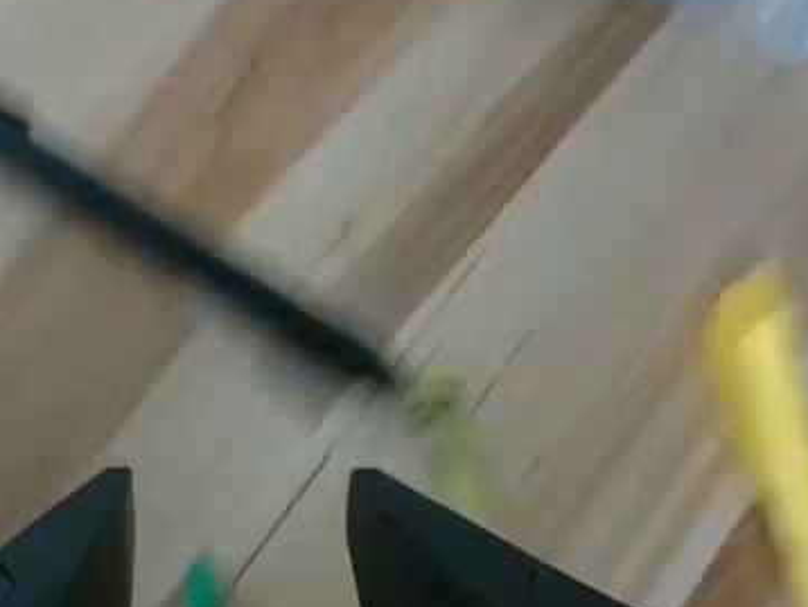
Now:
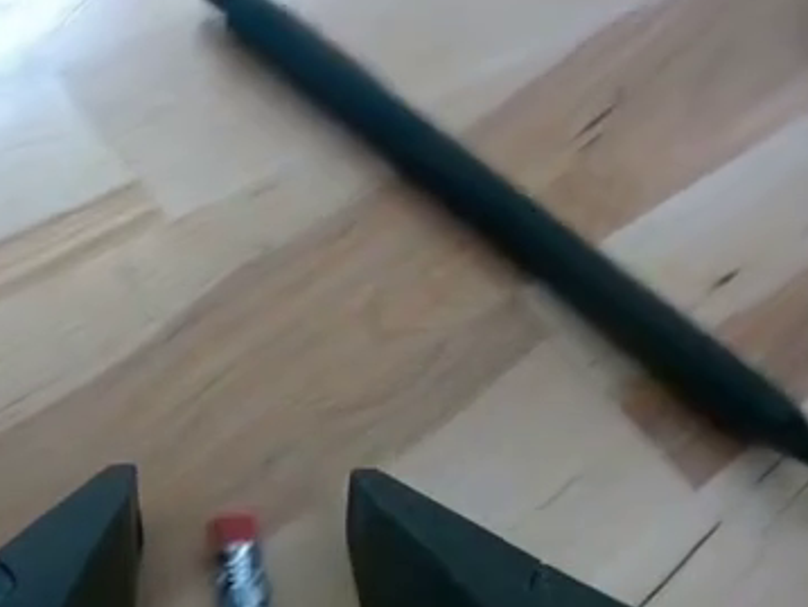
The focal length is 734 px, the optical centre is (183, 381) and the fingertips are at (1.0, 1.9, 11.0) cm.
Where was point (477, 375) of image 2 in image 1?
[142, 378]
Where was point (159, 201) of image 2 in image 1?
out of view
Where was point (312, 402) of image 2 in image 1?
[22, 427]
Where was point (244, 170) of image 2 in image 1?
out of view
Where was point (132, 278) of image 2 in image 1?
out of view
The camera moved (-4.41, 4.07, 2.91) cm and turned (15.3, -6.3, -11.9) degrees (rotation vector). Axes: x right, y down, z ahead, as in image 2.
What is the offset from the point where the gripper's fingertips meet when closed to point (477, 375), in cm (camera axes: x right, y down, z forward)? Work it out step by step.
Match in image 1: (142, 378)
Lens distortion: small
Without the rotation = (142, 378) rotated by (-15.3, 6.3, 11.9) degrees = (203, 577)
Parallax in x = 203 - 477 = -274 px
Pixels from centre = 203 - 183 = 20 px
Depth = (focal length · move right - pixels from centre · move ahead) / parallax = (734 · (-4.41) - 20 · 2.91) / (-274) = (-3236.94 - 58.2) / (-274) = -3295.14 / (-274) = 12.0 cm
Right of the camera = (x - centre x) · depth / focal length = (477 - 183) · 12.0 / 734 = 4.8 cm
Down from the camera = (y - centre y) · depth / focal length = (375 - 381) · 12.0 / 734 = -0.1 cm
From the fingertips = (right, down, depth) - fingertips = (4.8, -0.1, 12.0) - (1.0, 1.9, 11.0) = (3.8, -2.0, 1.0) cm
Would the fingertips close on that exact spot? no
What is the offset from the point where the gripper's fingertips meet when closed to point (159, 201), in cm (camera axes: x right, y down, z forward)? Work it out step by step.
Match in image 1: out of view, so can't triangulate
Depth ≈ 12.9 cm
Right of the camera = (x - centre x) · depth / focal length = (159 - 183) · 12.9 / 734 = -0.4 cm
Down from the camera = (y - centre y) · depth / focal length = (201 - 381) · 12.9 / 734 = -3.2 cm
From the fingertips = (right, down, depth) - fingertips = (-0.4, -3.2, 12.9) - (1.0, 1.9, 11.0) = (-1.4, -5.1, 1.9) cm
Would the fingertips close on that exact spot? no
